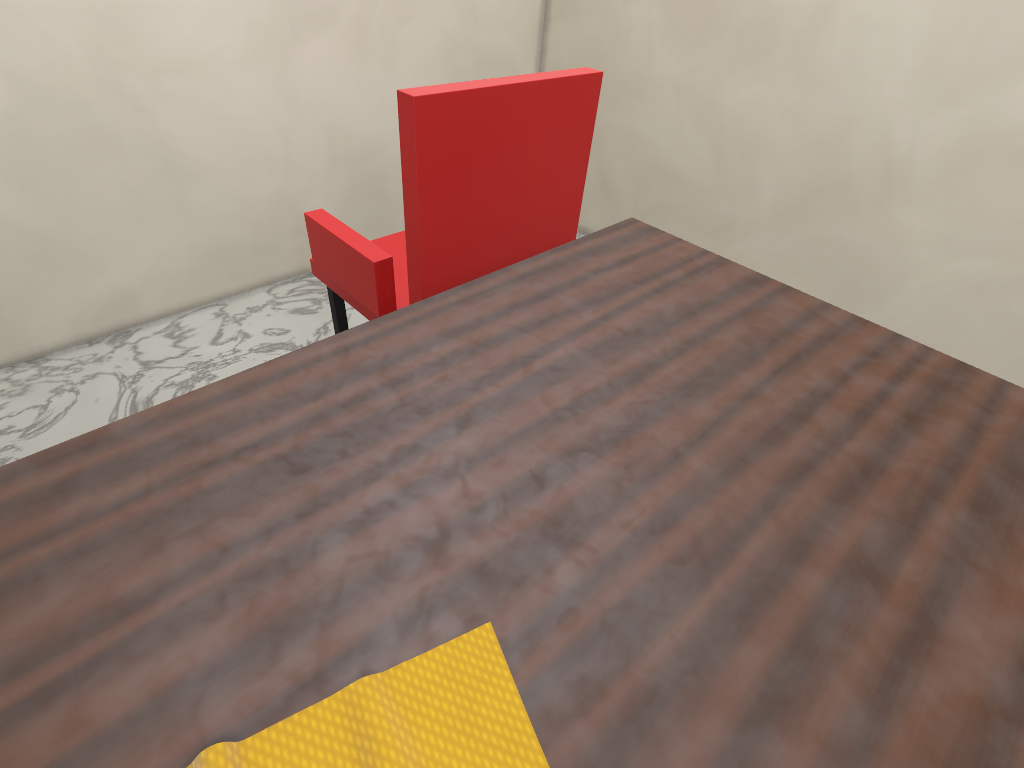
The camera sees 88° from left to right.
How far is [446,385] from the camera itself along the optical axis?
0.594 m

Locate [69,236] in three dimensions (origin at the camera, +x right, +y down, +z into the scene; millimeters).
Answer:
(-1280, -427, 1530)

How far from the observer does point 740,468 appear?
20.97 inches

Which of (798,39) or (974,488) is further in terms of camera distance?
(798,39)

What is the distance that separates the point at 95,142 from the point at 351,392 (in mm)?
1484

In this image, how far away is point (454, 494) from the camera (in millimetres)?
482

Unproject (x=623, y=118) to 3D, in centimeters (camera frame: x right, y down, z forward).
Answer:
(46.6, -110.9, 221.0)

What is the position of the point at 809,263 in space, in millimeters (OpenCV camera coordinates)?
(1077, -436, 1916)

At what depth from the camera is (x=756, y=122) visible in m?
1.851

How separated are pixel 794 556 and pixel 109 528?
1.884ft

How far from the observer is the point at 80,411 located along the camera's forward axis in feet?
4.849

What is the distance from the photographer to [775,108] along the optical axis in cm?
179.0

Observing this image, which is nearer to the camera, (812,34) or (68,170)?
(68,170)

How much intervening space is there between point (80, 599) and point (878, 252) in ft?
6.979

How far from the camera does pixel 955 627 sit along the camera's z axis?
421mm

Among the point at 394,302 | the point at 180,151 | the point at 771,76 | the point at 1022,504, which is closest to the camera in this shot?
the point at 1022,504

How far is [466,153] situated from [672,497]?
2.295 feet

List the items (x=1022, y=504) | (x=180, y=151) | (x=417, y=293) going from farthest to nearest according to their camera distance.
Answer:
1. (x=180, y=151)
2. (x=417, y=293)
3. (x=1022, y=504)

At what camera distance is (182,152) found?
5.304 ft

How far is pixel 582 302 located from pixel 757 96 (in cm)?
156.4

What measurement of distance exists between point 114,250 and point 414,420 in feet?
5.306

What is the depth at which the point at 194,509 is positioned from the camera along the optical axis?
449 mm

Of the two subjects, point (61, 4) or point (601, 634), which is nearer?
point (601, 634)
